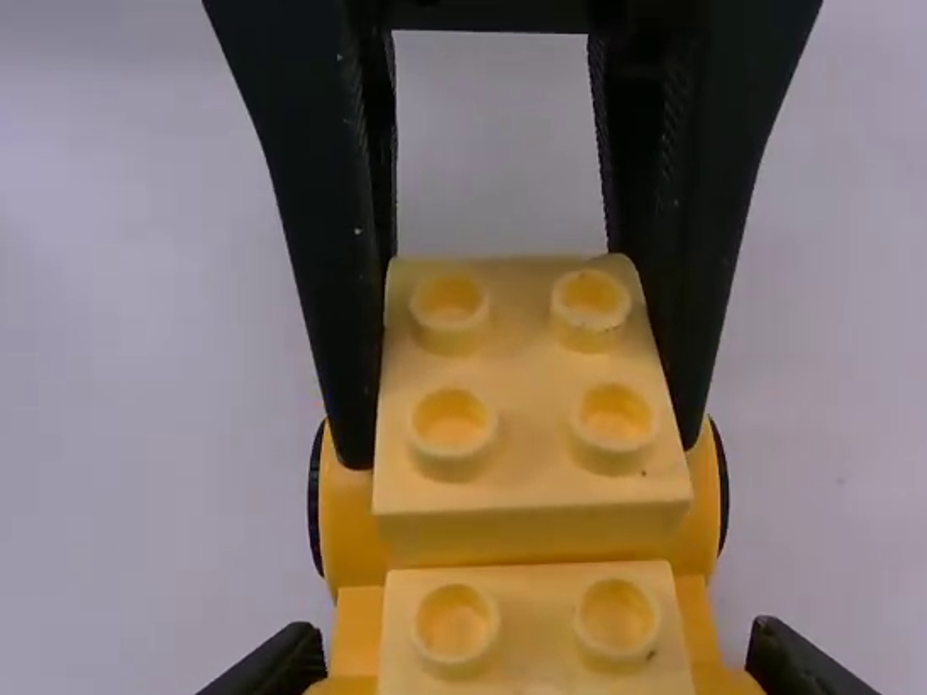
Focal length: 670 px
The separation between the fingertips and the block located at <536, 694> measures 3.0 centimeters.
